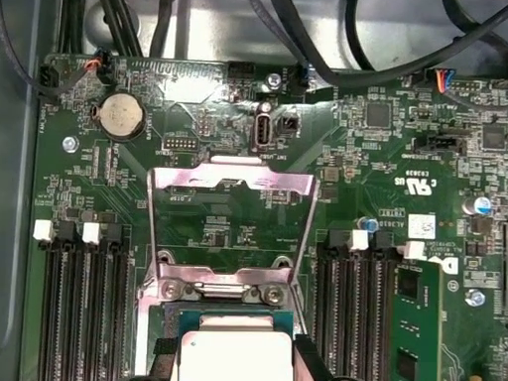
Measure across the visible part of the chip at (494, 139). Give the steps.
Real size ~ 1.3 cm
Endpoints: (494, 123), (494, 149)
Apparent size = 149 - 123 = 26 px
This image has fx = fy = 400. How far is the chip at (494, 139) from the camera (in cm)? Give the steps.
Depth = focal length * real size / apparent size = 400 * 1.3 / 26 = 20.0 cm
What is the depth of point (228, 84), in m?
0.19
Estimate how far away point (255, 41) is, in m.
0.20
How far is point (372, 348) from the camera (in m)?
0.18
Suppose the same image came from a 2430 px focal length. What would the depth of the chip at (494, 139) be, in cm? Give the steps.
Depth = focal length * real size / apparent size = 2430 * 1.3 / 26 = 121.5 cm
